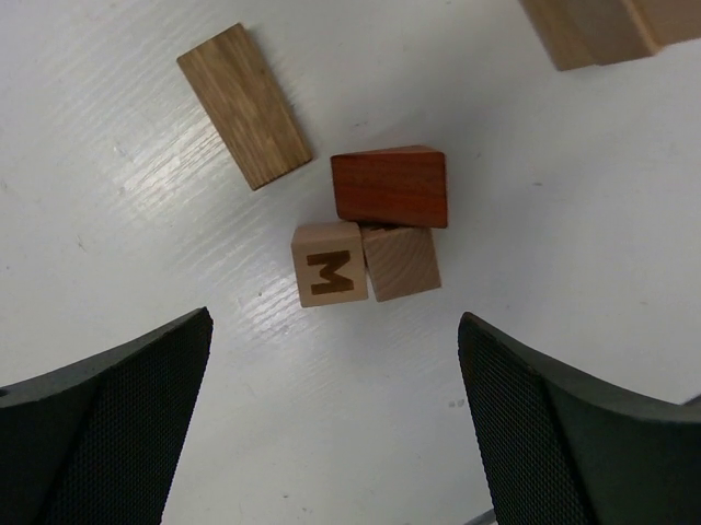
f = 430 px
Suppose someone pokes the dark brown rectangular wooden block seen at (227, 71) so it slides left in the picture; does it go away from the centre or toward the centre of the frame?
Away from the centre.
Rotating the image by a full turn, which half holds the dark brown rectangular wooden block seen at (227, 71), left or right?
Left.
